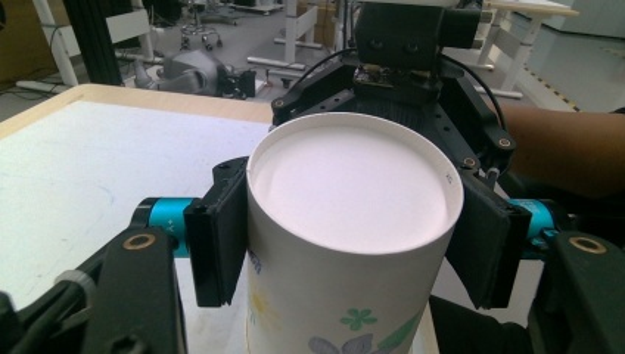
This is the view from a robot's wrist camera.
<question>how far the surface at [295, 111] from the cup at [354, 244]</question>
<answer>Roughly 13.3 cm.</answer>
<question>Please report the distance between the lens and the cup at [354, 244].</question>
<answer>7.4 cm, roughly.</answer>
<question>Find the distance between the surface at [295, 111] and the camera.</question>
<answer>19.4 cm from the camera.</answer>
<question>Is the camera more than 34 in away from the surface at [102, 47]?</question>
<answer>Yes.</answer>
